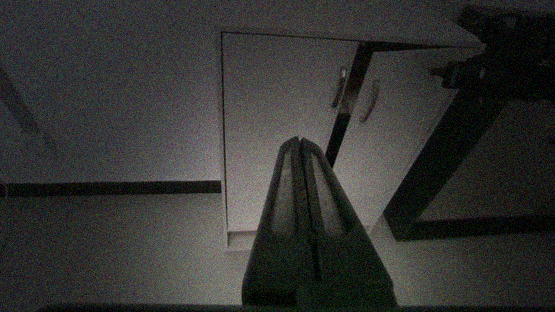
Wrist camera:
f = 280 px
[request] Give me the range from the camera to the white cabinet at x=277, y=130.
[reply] About 59 centimeters
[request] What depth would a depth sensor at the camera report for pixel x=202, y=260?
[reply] About 93 centimeters
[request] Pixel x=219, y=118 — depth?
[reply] About 54 centimeters
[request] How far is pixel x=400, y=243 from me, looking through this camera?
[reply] About 105 centimeters
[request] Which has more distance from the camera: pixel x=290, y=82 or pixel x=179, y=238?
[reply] Pixel x=179, y=238
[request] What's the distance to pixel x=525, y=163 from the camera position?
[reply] About 81 centimeters
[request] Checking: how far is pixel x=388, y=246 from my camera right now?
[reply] About 104 centimeters
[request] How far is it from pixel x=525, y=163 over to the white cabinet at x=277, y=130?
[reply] About 76 centimeters
